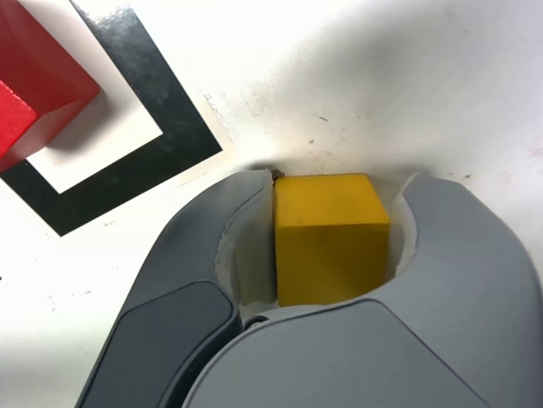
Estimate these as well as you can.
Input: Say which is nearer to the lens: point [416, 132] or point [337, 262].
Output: Point [337, 262].
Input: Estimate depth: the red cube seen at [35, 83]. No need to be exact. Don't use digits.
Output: Ten centimetres.
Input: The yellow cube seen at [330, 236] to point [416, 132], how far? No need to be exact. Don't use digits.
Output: Six centimetres.
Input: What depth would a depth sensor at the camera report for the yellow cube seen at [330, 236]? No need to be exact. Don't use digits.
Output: Eleven centimetres.
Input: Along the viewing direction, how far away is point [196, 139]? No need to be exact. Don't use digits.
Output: Fourteen centimetres.
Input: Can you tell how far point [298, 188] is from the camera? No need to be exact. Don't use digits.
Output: Fourteen centimetres.
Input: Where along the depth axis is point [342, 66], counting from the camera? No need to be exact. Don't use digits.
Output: Thirteen centimetres.
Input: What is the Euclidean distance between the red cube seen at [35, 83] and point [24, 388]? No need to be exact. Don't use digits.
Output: Twenty-three centimetres.
